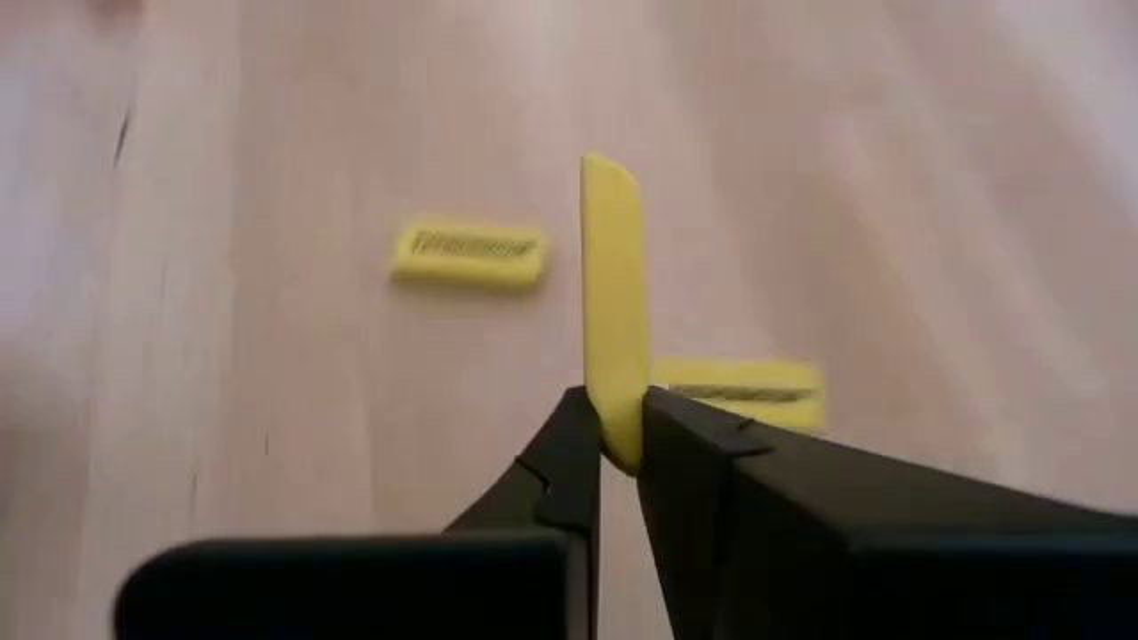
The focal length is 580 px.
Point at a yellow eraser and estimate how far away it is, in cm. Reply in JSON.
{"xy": [464, 255], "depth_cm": 20.0}
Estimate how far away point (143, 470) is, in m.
0.187
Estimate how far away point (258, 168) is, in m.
0.234
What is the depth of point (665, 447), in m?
0.080
